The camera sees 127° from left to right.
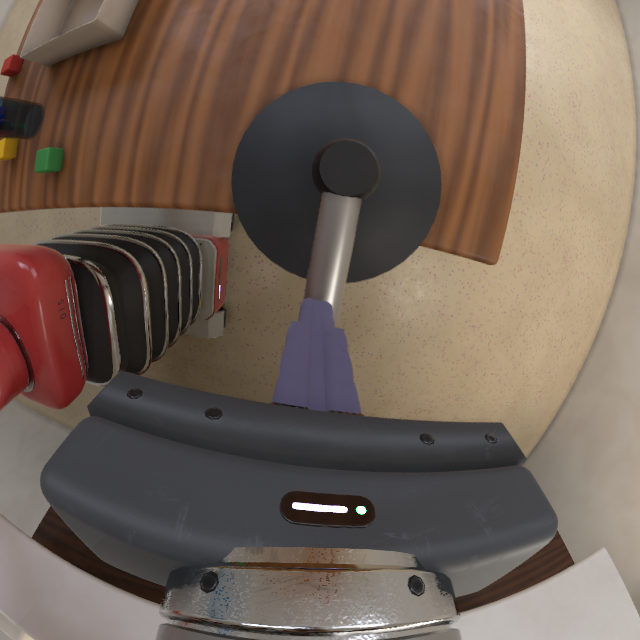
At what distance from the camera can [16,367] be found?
0.309 metres

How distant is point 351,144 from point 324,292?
0.121 meters

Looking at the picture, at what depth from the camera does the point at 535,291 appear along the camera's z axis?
1.172 m

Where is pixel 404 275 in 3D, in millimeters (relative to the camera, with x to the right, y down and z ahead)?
(349, -184, 1148)

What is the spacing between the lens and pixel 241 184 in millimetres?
280

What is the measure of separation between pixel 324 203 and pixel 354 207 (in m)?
0.024

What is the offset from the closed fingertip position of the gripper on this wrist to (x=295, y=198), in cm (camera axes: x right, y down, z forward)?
(-2.1, -11.9, 6.5)

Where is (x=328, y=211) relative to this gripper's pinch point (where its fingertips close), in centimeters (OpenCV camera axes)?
(1.0, -8.0, 0.5)

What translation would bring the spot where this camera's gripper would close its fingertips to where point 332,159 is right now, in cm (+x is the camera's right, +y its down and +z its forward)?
(1.3, -11.7, -1.5)

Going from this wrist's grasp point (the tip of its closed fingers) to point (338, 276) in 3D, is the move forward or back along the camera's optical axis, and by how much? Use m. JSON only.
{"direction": "forward", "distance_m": 0.024}

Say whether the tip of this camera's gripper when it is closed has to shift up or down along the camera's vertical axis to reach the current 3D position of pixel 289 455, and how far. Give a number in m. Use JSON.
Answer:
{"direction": "down", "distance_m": 0.035}

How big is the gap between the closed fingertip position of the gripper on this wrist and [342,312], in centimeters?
100.5

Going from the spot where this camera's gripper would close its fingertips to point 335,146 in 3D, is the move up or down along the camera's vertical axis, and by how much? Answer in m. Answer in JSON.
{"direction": "up", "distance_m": 0.127}

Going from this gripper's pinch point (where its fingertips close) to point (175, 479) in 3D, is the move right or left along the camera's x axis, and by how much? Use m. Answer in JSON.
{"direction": "left", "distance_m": 0.025}

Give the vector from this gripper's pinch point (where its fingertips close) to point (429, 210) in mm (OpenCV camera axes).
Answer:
(127, -119, 84)

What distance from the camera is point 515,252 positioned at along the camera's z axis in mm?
1101

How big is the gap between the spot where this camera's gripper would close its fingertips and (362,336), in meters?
1.064

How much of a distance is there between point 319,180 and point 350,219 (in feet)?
0.128

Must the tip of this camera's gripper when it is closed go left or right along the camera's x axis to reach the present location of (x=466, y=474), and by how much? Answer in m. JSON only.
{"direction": "right", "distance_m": 0.041}

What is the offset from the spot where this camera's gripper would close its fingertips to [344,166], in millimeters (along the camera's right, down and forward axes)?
(22, -112, -12)
